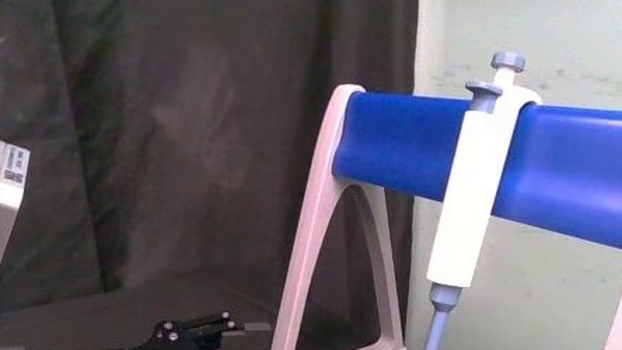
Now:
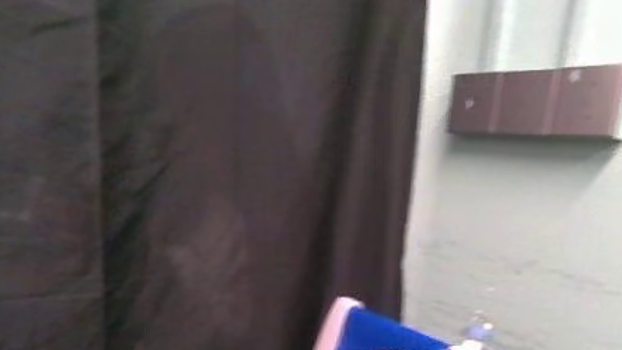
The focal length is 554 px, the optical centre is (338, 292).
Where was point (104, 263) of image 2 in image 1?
[72, 103]
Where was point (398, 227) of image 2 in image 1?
[404, 58]
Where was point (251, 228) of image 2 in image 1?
[237, 63]
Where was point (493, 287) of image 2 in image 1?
hidden
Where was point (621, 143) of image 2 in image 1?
out of view
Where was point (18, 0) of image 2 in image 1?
out of view
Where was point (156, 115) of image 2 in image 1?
out of view
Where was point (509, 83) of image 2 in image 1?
out of view
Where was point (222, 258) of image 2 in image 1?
[207, 99]
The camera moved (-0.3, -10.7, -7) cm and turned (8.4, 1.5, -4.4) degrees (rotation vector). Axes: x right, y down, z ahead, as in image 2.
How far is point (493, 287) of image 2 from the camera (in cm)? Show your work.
In image 1: hidden, so can't triangulate
Depth ≈ 84.5 cm
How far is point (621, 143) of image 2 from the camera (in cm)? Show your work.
In image 1: out of view, so can't triangulate
Depth ≈ 68.7 cm
